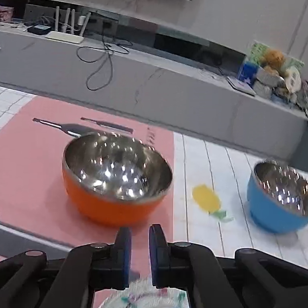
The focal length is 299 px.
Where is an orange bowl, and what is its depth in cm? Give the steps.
Location: (116, 174)
Opposite edges: (64, 151), (159, 204)
Span in the image = √((159 - 64)² + (204 - 151)²) = 109 px
Actual span ≈ 12.3 cm
Depth = focal length × actual span / span in the image = 299 × 12.3 / 109 = 33.7 cm
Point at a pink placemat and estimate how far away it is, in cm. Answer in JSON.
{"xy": [14, 174], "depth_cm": 37.6}
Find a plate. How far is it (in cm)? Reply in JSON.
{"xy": [141, 299], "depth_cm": 25.4}
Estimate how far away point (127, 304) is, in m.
0.246
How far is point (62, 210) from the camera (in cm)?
34.9
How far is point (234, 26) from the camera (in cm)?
158.6
